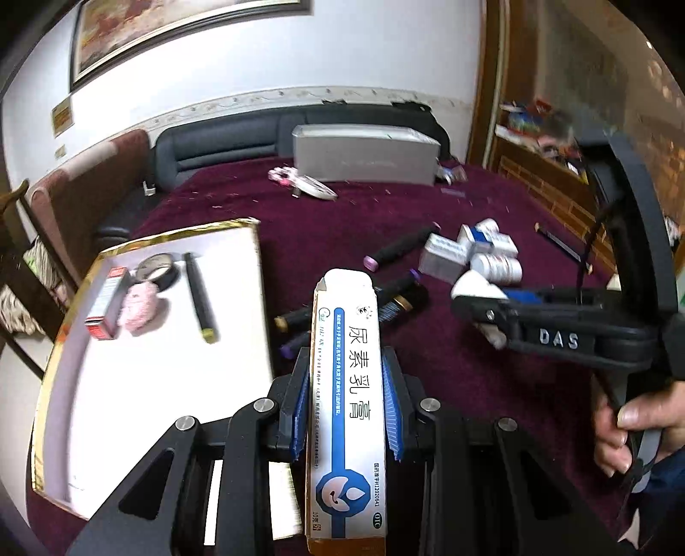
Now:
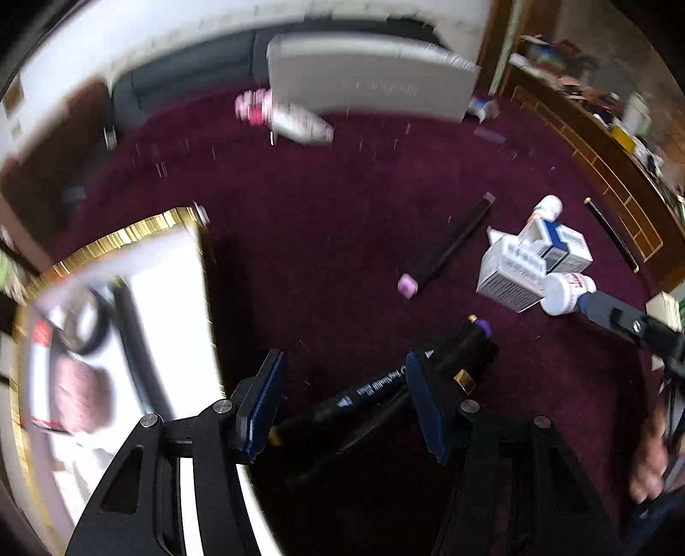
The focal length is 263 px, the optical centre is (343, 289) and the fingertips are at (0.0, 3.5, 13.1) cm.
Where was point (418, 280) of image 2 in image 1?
[376, 259]
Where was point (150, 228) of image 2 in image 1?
[220, 225]
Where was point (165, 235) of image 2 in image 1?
[230, 229]
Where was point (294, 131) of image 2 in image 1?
[310, 190]
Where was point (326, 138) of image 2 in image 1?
[331, 195]
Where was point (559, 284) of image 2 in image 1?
[479, 260]
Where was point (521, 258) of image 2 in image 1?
[446, 245]
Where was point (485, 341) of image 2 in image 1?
[416, 280]
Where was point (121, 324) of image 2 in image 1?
[188, 275]
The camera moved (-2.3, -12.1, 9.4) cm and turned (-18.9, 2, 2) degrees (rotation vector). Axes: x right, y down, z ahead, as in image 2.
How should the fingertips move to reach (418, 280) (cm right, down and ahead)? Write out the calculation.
Match in image 1: (376, 259)
Lens distortion: small
With the camera's turn undone = (376, 259) rotated by (18.9, -2, -2) degrees = (367, 163)
Shift in y = 163 − 280 = -117 px
Pixels from centre = 163 − 289 = -126 px
Depth = (focal length × move down − pixels from centre × move ahead) / shift = (263 × (-12.1) − (-126) × 9.4) / (-117) = (-3182.3 − (-1184.4)) / (-117) = -1997.9 / (-117) = 17.1 cm
Right of the camera = (x − centre x) × depth / focal length = (418 − 343) × 17.1 / 263 = 4.9 cm
Down from the camera = (y − centre y) × depth / focal length = (280 − 289) × 17.1 / 263 = -0.6 cm
Offset = (right, down, depth) − fingertips = (4.9, -0.6, 17.1) − (0.0, 3.5, 13.1) = (4.9, -4.1, 4.0) cm
If I closed now, would that point be between the fingertips? no
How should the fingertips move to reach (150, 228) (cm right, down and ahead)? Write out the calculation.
Match in image 1: (220, 225)
Lens distortion: large, but it mostly cancels out here
With the camera's turn undone = (220, 225) rotated by (18.9, -2, -2) degrees = (185, 124)
Shift in y = 124 − 228 = -104 px
Pixels from centre = 124 − 289 = -165 px
Depth = (focal length × move down − pixels from centre × move ahead) / shift = (263 × (-12.1) − (-165) × 9.4) / (-104) = (-3182.3 − (-1551)) / (-104) = -1631.3 / (-104) = 15.7 cm
Right of the camera ≈ -14.8 cm
Down from the camera ≈ -4.7 cm
Offset = (right, down, depth) − fingertips = (-14.8, -4.7, 15.7) − (0.0, 3.5, 13.1) = (-14.8, -8.2, 2.6) cm
If I closed now, would that point be between the fingertips? no
